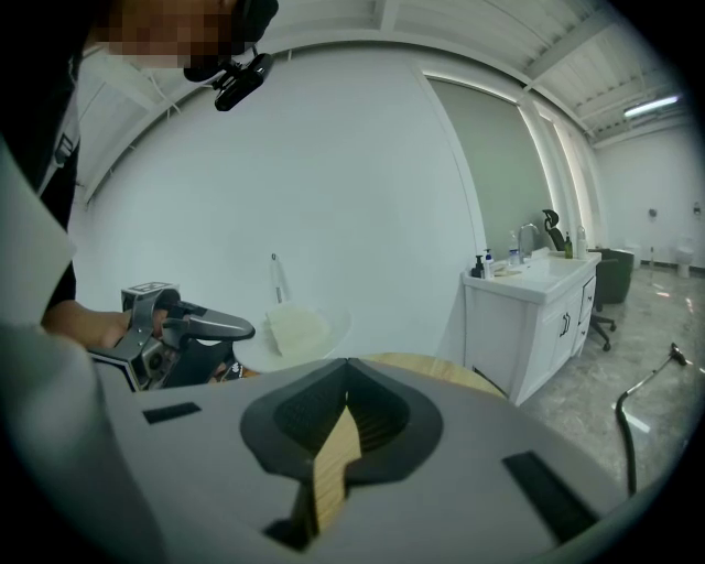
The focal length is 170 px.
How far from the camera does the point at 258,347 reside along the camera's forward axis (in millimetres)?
163

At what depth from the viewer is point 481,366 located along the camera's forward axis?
30.40 inches

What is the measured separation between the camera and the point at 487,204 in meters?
0.949

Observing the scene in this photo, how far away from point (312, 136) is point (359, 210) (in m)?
0.515

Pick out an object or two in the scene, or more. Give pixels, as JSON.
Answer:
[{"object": "white cabinet", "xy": [530, 313]}]

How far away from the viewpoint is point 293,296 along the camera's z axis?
833mm

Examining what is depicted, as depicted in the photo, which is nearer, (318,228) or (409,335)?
(318,228)

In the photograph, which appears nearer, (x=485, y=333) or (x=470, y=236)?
(x=485, y=333)

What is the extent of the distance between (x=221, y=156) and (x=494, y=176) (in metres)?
1.899

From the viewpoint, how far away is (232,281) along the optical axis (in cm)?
80.6

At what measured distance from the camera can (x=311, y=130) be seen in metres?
0.733

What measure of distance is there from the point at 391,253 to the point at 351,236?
220 mm

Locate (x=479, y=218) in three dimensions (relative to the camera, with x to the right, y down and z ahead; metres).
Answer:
(0.768, -0.352, 0.833)

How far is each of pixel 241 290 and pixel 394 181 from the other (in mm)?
1011

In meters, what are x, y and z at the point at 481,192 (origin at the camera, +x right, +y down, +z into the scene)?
(0.925, -0.607, 0.937)

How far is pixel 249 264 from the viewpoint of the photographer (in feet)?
2.633

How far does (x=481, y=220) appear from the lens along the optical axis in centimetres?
83.8
